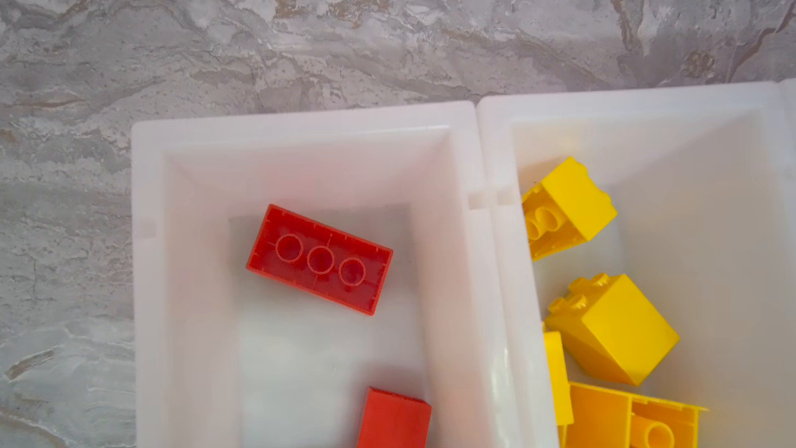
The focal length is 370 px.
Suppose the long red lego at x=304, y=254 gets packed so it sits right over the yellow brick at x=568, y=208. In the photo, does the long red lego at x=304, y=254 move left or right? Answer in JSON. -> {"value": "right"}
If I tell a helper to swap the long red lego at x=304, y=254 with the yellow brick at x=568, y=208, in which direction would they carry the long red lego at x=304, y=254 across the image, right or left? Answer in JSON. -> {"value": "right"}
